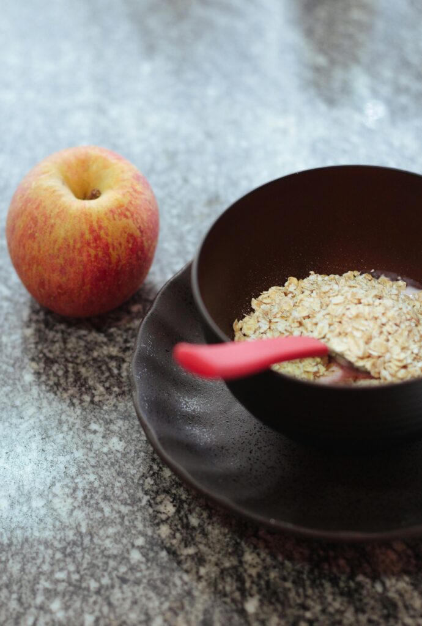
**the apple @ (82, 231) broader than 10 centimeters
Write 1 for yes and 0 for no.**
0

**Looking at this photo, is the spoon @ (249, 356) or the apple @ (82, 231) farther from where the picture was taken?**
the apple

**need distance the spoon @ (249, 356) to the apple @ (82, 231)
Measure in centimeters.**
14.1 centimeters

